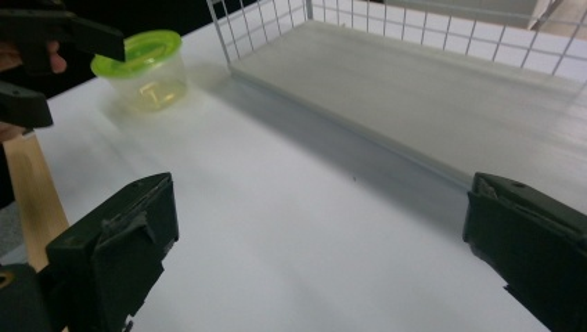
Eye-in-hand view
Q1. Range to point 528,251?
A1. 6.8 cm

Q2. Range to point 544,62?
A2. 30.5 cm

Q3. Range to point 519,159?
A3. 21.3 cm

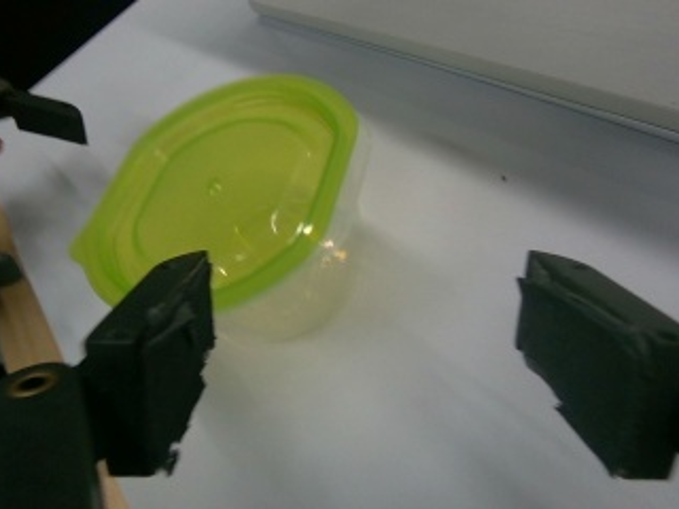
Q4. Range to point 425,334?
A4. 17.2 cm

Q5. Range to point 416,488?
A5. 14.7 cm

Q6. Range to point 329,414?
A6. 16.9 cm

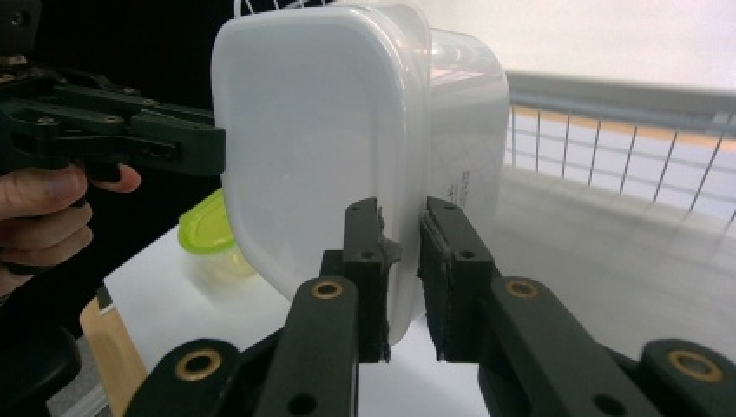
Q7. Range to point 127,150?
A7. 19.6 cm

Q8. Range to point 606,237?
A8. 30.9 cm

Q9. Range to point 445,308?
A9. 7.7 cm

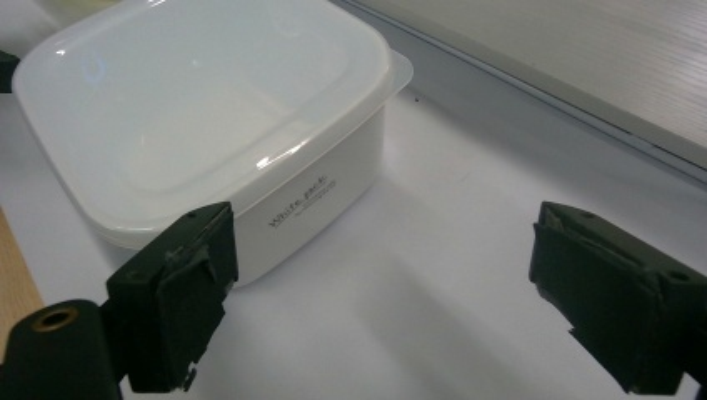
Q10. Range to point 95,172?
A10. 11.1 cm

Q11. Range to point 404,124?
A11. 19.4 cm

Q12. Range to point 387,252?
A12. 15.7 cm

